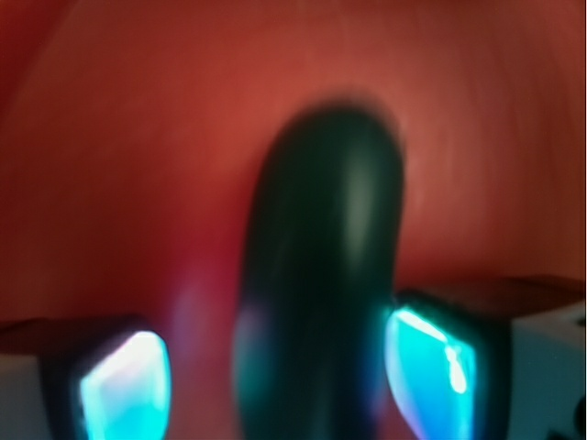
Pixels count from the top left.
* **the surface at column 545, row 109 observed depth:** 7.2cm.
* **the surface at column 430, row 236 observed depth:** 7.1cm.
* **the surface at column 82, row 24 observed depth:** 6.9cm.
* **the surface at column 187, row 269 observed depth:** 7.4cm.
* **the surface at column 115, row 305 observed depth:** 7.4cm.
* **the surface at column 388, row 112 observed depth:** 7.2cm.
* **Euclidean distance the surface at column 388, row 112 to the surface at column 115, row 305:** 8.3cm.
